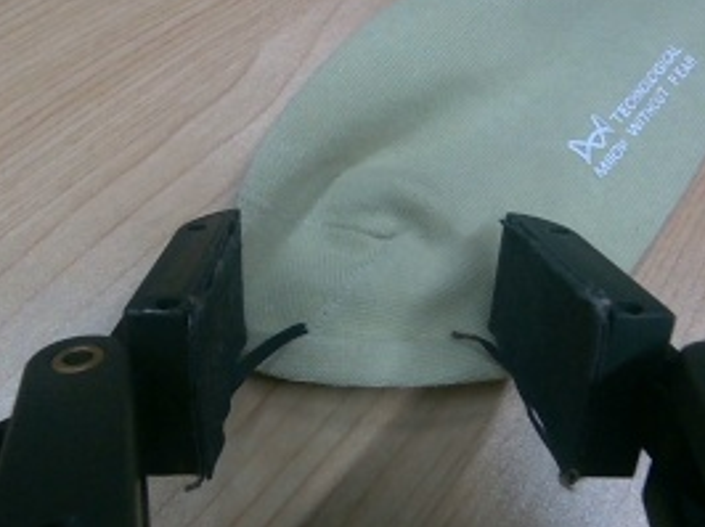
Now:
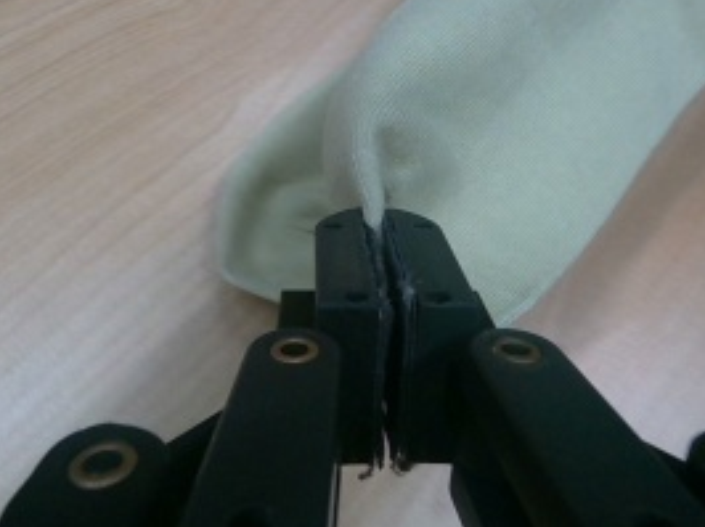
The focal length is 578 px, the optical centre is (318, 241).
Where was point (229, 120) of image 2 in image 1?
[246, 75]
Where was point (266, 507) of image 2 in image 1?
on the gripper
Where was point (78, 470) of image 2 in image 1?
on the gripper
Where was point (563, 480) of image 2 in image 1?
on the gripper
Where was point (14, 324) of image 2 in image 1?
out of view
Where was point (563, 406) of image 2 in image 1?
on the gripper
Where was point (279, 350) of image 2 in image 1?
on the gripper
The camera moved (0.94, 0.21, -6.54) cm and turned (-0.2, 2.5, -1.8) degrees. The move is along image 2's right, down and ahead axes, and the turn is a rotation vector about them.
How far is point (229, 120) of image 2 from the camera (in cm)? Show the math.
In image 1: (246, 75)
Lens distortion: small
With the camera's turn undone = (246, 75) rotated by (0.2, -2.5, 1.8) degrees = (225, 69)
Disparity in y = 69 − 120 = -51 px
Pixels from centre = 69 − 241 = -172 px
Depth = (focal length × move down − pixels from centre × move ahead) / disparity = (578 × 0.21 − (-172) × (-6.54)) / (-51) = (121.38 − 1124.88) / (-51) = -1003.5 / (-51) = 19.7 cm
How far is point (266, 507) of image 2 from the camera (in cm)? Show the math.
In image 1: it moves with the camera, so can't triangulate
Depth ≈ 5.1 cm
